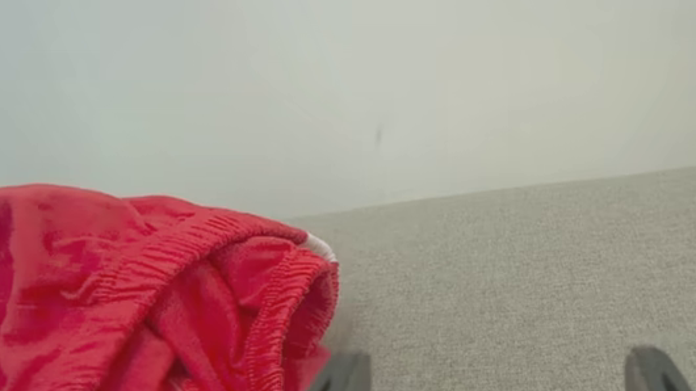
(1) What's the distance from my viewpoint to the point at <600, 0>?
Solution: Maybe 500 mm.
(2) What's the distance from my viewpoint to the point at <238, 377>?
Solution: Maybe 204 mm.
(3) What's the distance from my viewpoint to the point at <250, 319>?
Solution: Maybe 222 mm.
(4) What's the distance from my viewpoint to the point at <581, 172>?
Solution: Maybe 555 mm.
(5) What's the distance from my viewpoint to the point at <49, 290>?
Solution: Maybe 200 mm.
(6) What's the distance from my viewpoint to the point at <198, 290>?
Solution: Maybe 214 mm.
